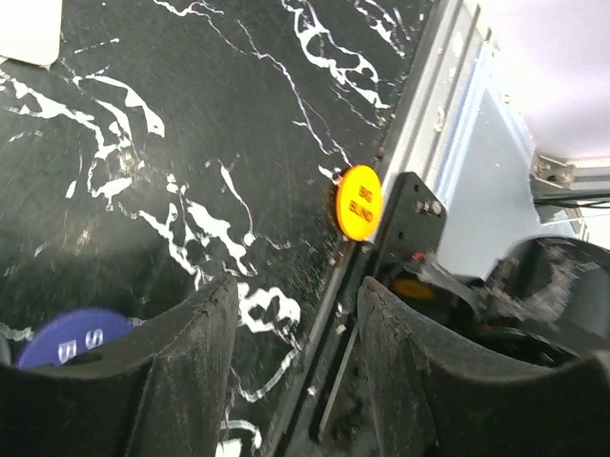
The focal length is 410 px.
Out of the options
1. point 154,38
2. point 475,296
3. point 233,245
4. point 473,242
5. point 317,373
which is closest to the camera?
point 154,38

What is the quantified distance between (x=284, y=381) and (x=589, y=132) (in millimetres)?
447

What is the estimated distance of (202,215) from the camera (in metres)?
0.20

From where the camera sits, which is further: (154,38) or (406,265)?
(406,265)

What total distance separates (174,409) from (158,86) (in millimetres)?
148

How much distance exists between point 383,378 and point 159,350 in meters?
0.05

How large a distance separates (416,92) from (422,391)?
298 mm

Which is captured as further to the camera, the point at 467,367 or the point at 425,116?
the point at 425,116

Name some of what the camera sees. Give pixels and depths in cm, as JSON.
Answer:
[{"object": "yellow button", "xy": [357, 202], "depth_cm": 26.8}, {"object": "blue disc", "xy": [78, 336], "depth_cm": 15.7}]

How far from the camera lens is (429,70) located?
33.5cm

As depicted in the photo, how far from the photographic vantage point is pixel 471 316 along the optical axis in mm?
221

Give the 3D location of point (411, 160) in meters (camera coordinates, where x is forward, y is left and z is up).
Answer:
(0.322, -0.083, 0.053)

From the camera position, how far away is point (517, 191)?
47.4 cm

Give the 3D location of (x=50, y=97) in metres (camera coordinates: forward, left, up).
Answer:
(0.150, 0.094, 0.048)

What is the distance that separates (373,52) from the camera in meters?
0.28

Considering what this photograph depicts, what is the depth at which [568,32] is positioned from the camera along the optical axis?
36.6 centimetres

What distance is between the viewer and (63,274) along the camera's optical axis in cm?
15.5

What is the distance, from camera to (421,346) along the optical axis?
80 mm
